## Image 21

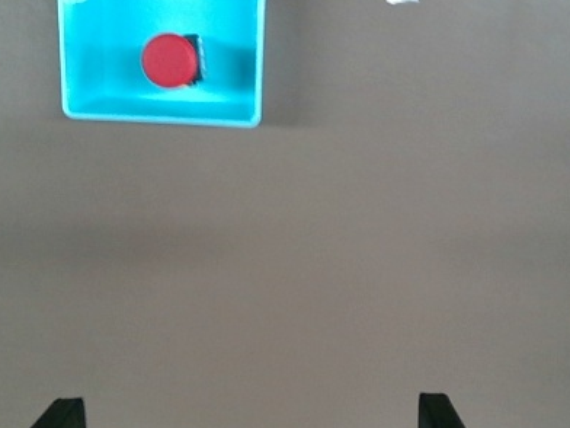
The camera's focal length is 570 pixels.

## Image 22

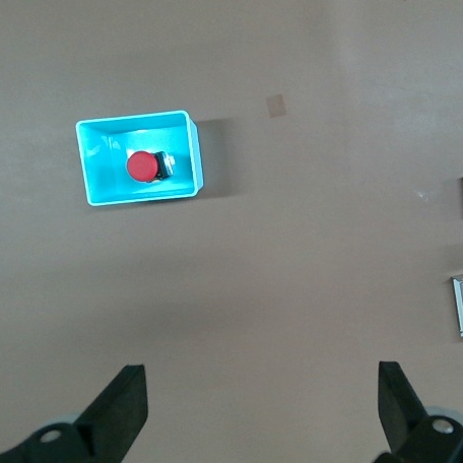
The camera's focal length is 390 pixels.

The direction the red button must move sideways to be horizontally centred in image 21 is right.
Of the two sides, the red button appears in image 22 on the left.
